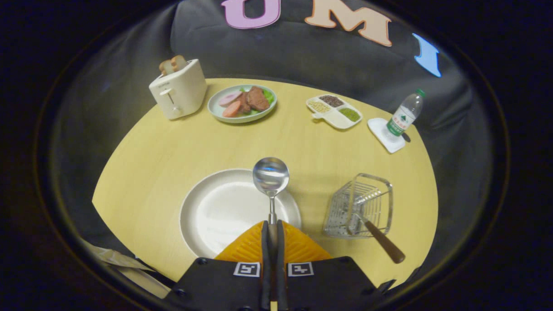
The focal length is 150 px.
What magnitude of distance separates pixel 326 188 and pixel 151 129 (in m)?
0.586

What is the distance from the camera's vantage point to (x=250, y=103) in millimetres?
407

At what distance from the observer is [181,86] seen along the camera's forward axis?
1.026 feet

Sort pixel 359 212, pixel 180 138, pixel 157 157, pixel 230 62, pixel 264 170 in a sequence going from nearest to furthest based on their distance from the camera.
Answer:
1. pixel 264 170
2. pixel 359 212
3. pixel 157 157
4. pixel 180 138
5. pixel 230 62

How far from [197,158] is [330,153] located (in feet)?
1.051

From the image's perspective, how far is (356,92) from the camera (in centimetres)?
55.7

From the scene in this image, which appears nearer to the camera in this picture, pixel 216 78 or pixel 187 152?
pixel 187 152

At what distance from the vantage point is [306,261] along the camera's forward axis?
6.8 centimetres

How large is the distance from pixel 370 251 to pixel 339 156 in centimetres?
27.0

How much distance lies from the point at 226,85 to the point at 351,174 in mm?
611

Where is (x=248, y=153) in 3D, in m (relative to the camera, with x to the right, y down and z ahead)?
(-0.063, -0.006, 0.335)

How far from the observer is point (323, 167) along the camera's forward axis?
32.1 centimetres

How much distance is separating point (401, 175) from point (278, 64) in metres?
0.686

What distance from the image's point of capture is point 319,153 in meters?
0.345

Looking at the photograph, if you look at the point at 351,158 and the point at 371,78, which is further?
the point at 371,78

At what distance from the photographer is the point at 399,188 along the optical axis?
28.5 centimetres

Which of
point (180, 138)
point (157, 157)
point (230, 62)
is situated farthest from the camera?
point (230, 62)

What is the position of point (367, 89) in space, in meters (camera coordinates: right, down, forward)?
(0.412, -0.351, 0.520)

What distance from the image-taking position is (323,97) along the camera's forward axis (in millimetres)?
490

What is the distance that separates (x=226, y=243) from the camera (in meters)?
0.206

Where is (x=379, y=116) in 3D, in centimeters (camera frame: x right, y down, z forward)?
(40.9, -18.5, 47.5)

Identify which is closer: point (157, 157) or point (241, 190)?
point (241, 190)

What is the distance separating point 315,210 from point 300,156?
5.54 inches
